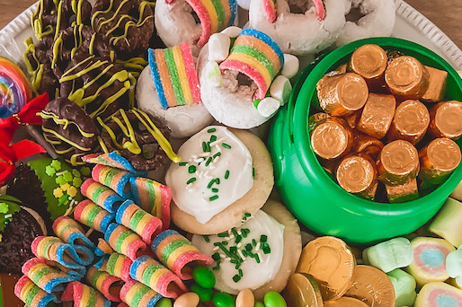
Along the camera's viewing axis, the powdered sugar donut at x=297, y=1 is 515 mm out.
The green ceramic bowl sits 483 mm from the camera.
The spot at pixel x=246, y=95 is at a depth of 495 mm.
